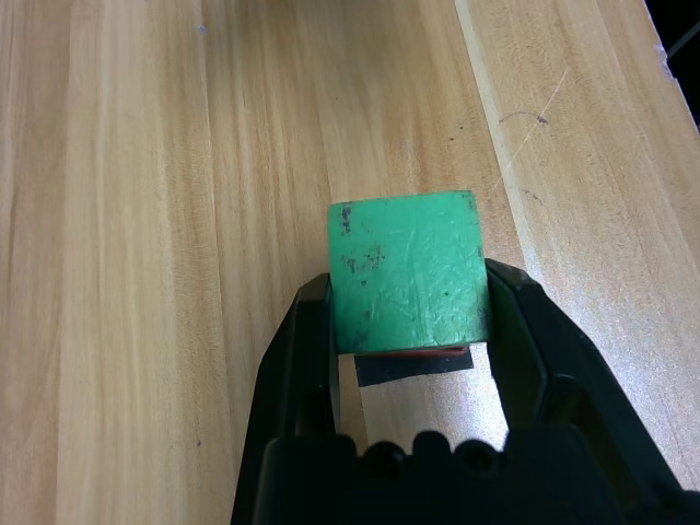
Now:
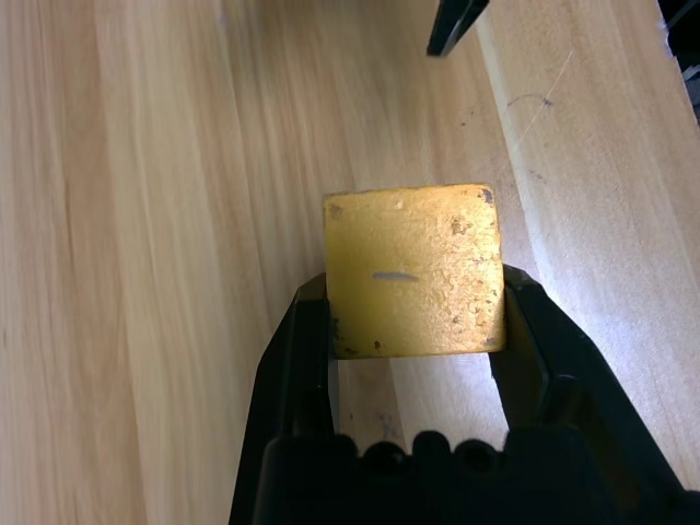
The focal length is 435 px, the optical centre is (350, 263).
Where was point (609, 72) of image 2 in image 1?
[607, 92]
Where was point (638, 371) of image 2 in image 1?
[655, 421]
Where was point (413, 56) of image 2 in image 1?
[400, 69]
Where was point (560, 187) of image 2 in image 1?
[558, 209]
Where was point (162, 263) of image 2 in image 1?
[110, 279]
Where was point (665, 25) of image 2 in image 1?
[663, 48]
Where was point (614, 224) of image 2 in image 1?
[619, 250]
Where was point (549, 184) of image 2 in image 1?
[546, 205]
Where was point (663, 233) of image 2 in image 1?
[675, 262]
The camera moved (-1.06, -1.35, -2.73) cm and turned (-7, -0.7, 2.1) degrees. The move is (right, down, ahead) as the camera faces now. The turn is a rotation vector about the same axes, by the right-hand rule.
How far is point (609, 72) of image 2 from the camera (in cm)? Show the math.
Match in image 1: (607, 92)
Lens distortion: small
With the camera's turn undone = (607, 92) rotated by (7, 0.7, -2.1) degrees = (622, 15)
Disparity in y = 15 - 72 = -57 px
Pixels from centre = 15 - 263 = -248 px
Depth = (focal length * move down - pixels from centre * move ahead) / disparity = (435 * (-1.35) - (-248) * (-2.73)) / (-57) = (-587.25 - 677.04) / (-57) = -1264.29 / (-57) = 22.2 cm
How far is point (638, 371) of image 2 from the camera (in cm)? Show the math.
Match in image 1: (655, 421)
Lens distortion: small
With the camera's turn undone = (655, 421) rotated by (7, 0.7, -2.1) degrees = (657, 353)
Disparity in x = 657 - 638 = 19 px
Pixels from centre = 657 - 350 = 307 px
Depth = (focal length * move right - pixels from centre * move ahead) / disparity = (435 * (-1.06) - 307 * (-2.73)) / 19 = (-461.1 - (-838.11)) / 19 = 377.01 / 19 = 19.8 cm
